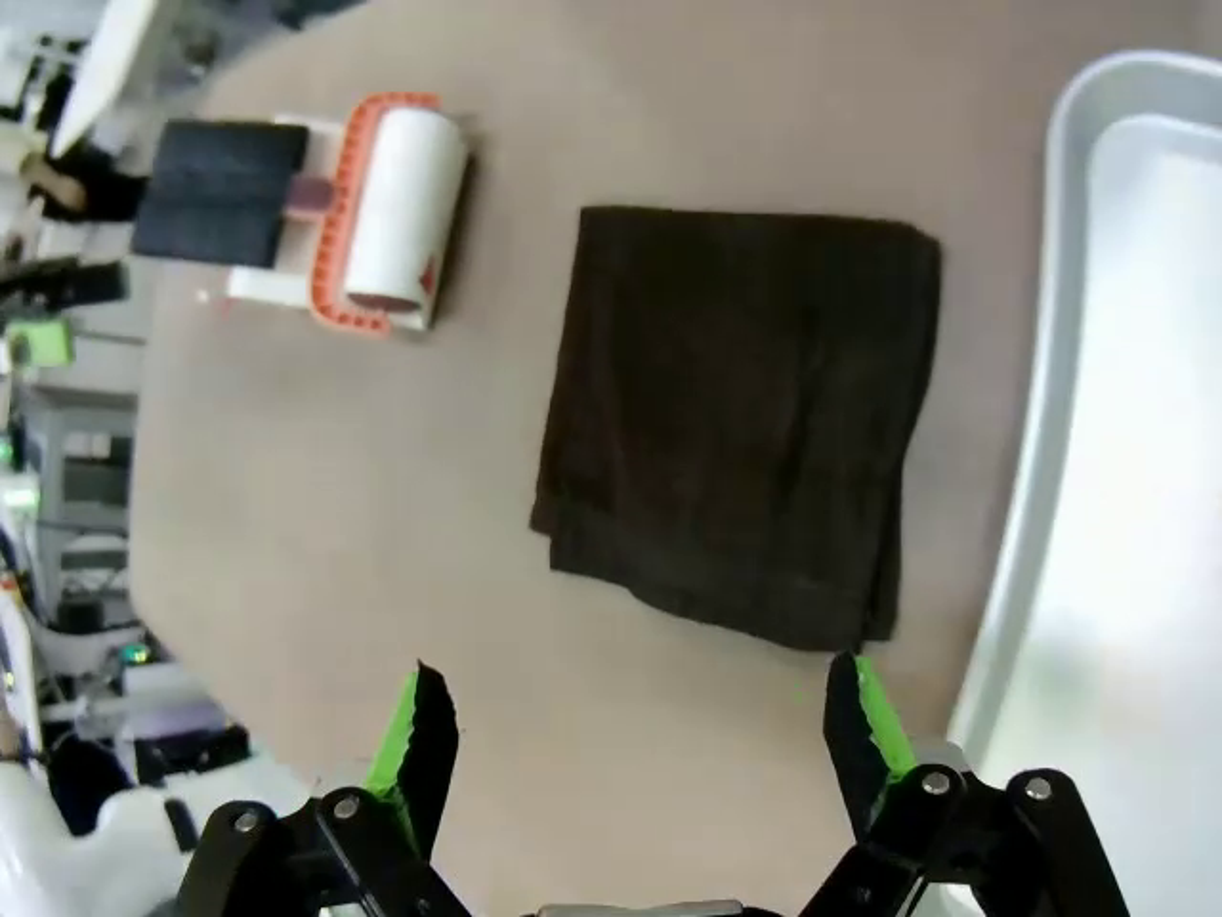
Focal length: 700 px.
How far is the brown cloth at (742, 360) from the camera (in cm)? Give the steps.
Real span ≈ 16.8 cm
Edges: (706, 621), (763, 214)
Span in the image = √((763 - 706)² + (621 - 214)²) = 411 px
Depth = focal length × real span / span in the image = 700 × 16.8 / 411 = 28.6 cm
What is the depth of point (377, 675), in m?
0.396
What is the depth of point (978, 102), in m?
0.226
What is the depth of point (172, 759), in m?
1.755
